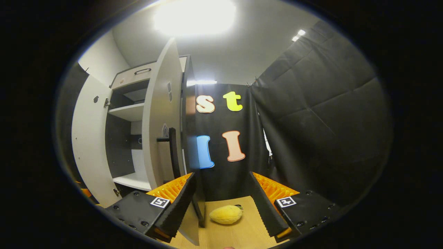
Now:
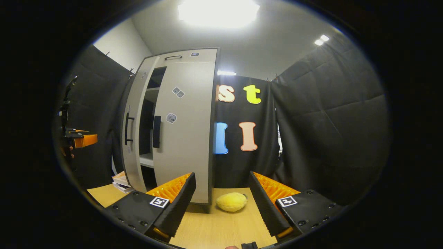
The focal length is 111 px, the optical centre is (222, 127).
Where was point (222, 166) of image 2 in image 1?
[211, 180]
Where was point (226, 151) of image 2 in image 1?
[212, 164]
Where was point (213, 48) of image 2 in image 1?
[183, 56]
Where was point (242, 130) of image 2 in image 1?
[226, 140]
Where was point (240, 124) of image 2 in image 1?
[223, 134]
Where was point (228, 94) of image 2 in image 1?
[207, 104]
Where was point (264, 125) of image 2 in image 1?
[249, 131]
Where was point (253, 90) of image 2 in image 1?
[233, 97]
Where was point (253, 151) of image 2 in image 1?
[241, 161]
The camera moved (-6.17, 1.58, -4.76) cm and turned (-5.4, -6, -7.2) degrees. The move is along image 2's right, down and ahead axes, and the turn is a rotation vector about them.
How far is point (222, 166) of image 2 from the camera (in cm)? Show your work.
Match in image 1: (211, 180)
Lens distortion: too large to triangulate
Depth ~ 94.3 cm
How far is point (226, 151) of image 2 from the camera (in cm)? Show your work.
Match in image 1: (212, 164)
Lens distortion: too large to triangulate
Depth ~ 89.5 cm
